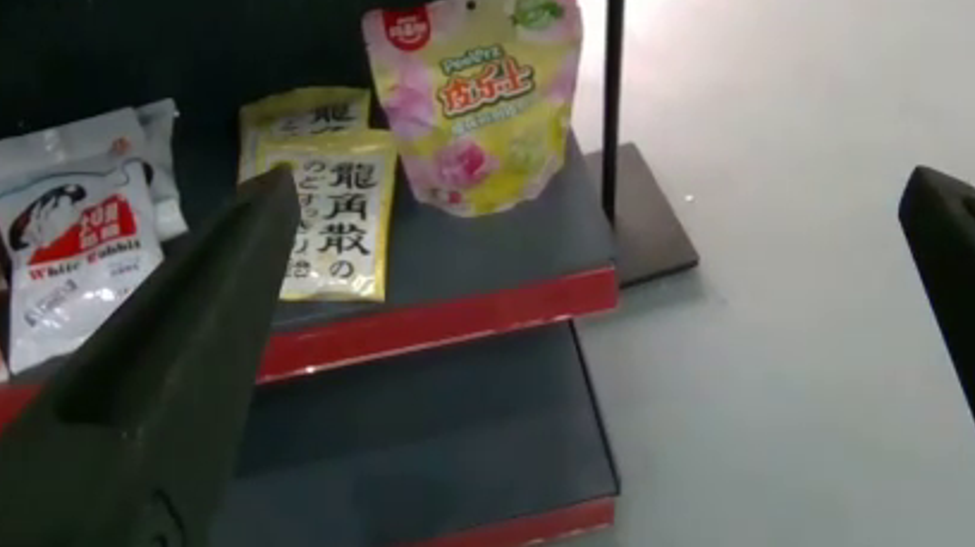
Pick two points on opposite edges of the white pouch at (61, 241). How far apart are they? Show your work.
Physical span ≈ 11.9 cm
Opposite edges: (8, 251), (154, 226)
Apparent span = √((154 − 8)² + (251 − 226)²) = 148 px
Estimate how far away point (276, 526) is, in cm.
97.0
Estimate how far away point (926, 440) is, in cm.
116.5
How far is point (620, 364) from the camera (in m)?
1.233
